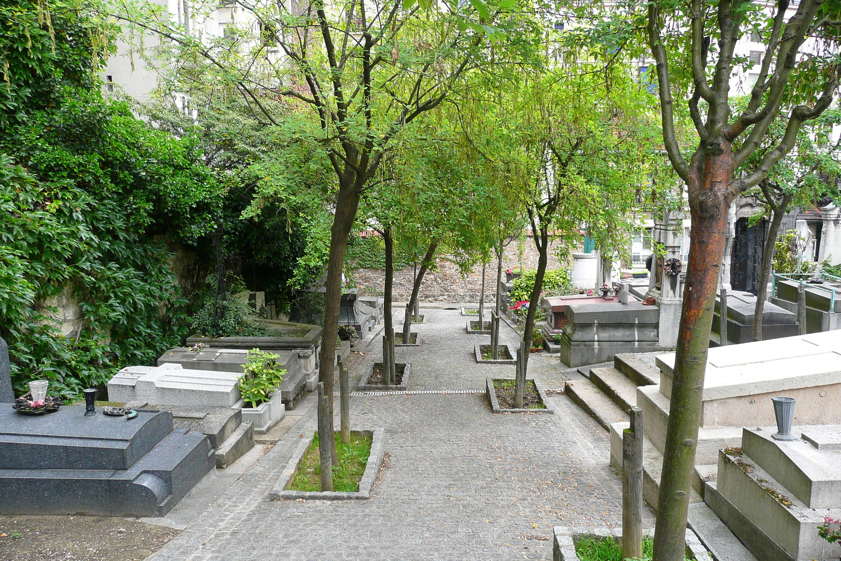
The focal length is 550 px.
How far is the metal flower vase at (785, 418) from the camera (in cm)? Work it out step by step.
Edge pixels: (785, 397), (785, 441)
Physical span ≈ 35.9 cm
Span in pixels = 441 - 397 = 44 px
Distance from the camera = focal length × physical span / span in pixels = 550 × 35.9 / 44 = 448.8 cm
